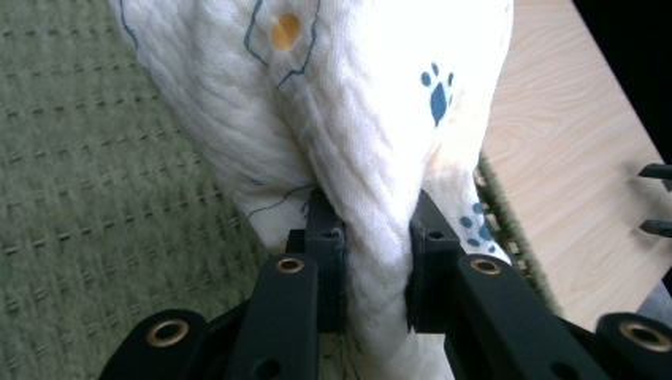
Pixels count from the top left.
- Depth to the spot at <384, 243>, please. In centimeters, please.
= 7.9
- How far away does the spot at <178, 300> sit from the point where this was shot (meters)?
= 0.197
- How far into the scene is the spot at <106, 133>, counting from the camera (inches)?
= 8.2
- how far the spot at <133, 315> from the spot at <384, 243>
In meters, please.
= 0.172
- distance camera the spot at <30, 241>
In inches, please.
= 7.0
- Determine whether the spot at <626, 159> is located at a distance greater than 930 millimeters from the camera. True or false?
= false
